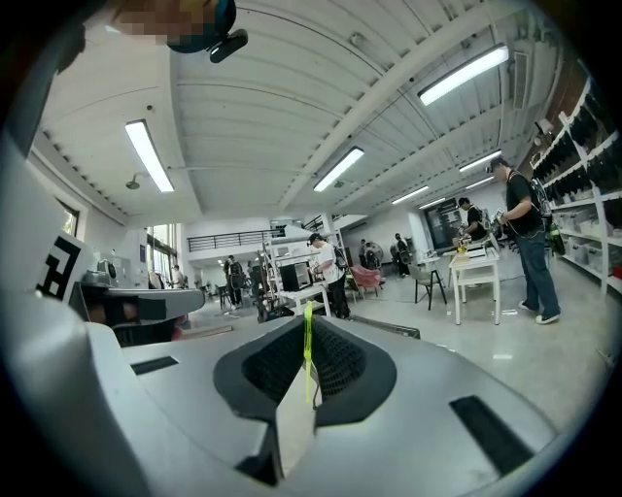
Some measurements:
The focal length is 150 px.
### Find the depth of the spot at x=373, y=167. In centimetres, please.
276.0 cm or so.

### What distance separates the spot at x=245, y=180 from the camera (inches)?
Around 93.1 in.

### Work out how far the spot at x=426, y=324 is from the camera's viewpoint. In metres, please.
About 1.525 m.

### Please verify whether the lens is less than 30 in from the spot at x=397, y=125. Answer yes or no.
no

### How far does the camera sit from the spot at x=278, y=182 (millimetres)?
About 2725 mm from the camera.

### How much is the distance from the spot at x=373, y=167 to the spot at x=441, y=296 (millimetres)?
The distance is about 2880 mm.

